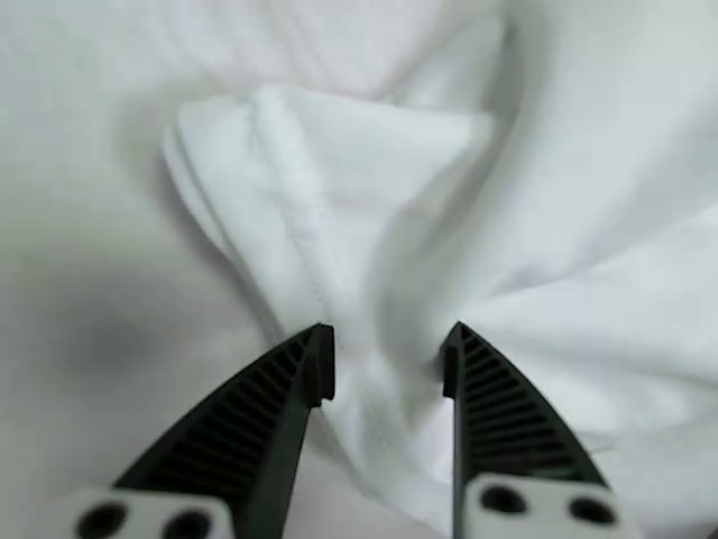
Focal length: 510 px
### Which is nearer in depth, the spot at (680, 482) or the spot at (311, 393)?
the spot at (311, 393)

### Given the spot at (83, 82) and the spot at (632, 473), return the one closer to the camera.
the spot at (83, 82)

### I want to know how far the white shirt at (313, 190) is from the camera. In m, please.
0.124 m

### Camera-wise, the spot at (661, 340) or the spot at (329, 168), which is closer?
the spot at (329, 168)

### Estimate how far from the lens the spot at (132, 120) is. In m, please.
0.116 m

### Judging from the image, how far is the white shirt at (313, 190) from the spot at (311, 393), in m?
0.048 m

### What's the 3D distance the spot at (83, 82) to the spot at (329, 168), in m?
0.056 m

